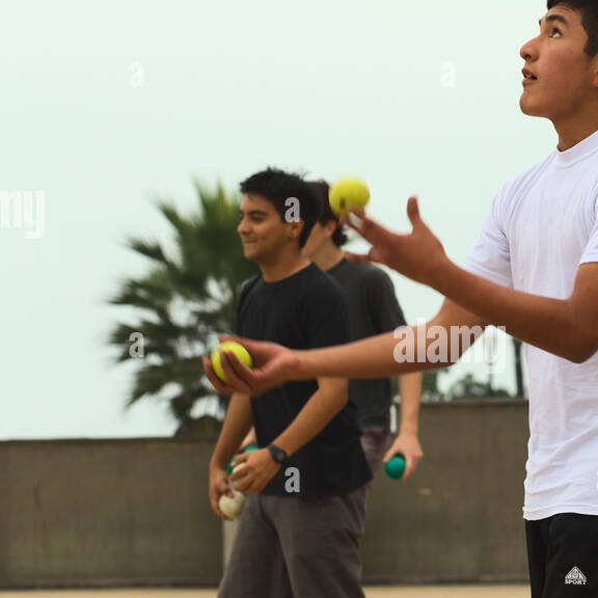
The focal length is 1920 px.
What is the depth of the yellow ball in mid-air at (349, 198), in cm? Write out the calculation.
Endpoints: (342, 177), (342, 219)
Actual span ≈ 11.3 cm
Apparent span = 219 − 177 = 42 px
Distance = focal length × actual span ÷ apparent span = 1920 × 11.3 ÷ 42 = 516.6 cm
